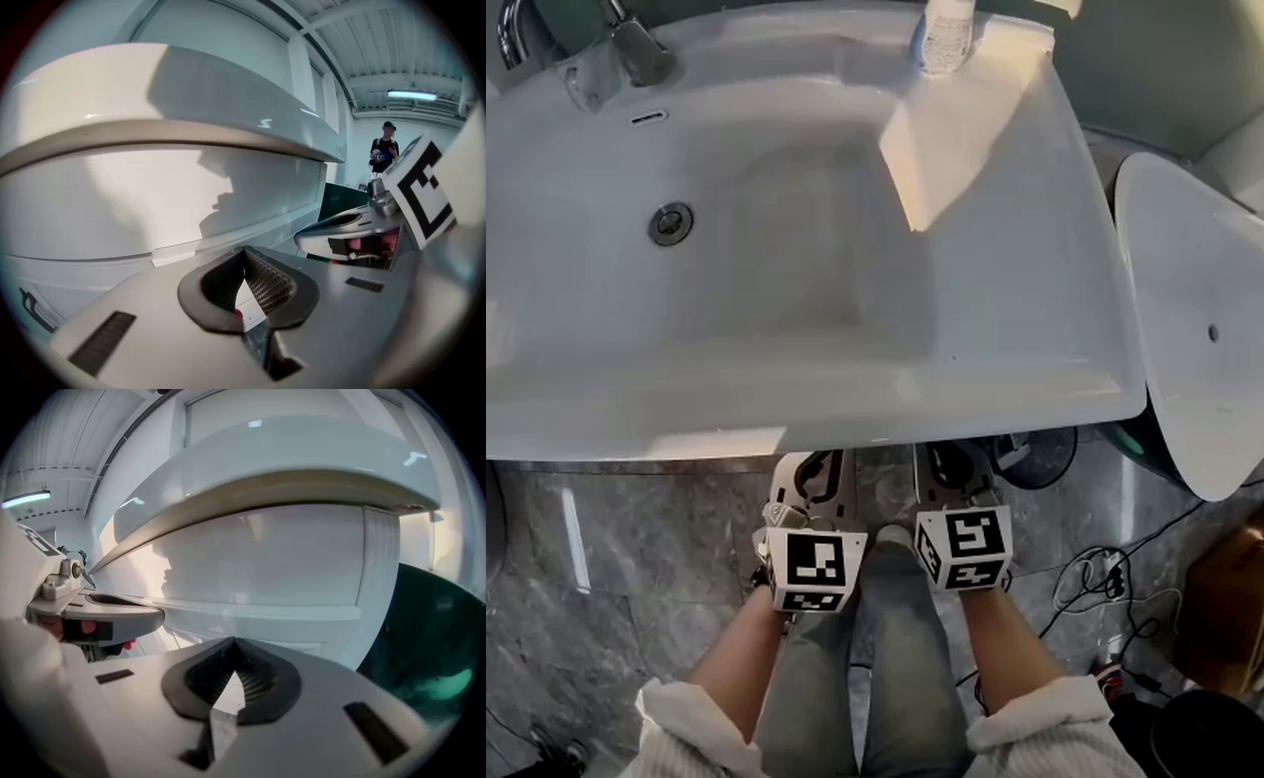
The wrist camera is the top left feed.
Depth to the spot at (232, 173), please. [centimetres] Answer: About 11.6 cm
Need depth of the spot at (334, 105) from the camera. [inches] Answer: About 50.6 in
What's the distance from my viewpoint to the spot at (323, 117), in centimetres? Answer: About 138.3 cm
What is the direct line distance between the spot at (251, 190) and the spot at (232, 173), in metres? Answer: About 0.030 m
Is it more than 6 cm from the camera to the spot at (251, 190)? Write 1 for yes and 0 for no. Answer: 1
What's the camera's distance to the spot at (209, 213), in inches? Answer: About 4.4 in
